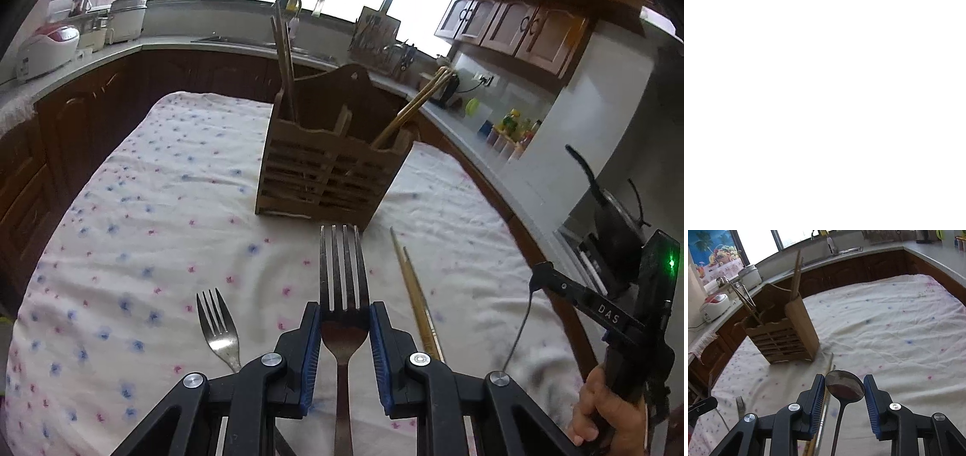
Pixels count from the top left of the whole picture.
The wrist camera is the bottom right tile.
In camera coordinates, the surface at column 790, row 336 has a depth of 12 inches.
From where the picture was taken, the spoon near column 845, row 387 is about 4 inches away.
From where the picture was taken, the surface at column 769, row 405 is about 11 inches away.
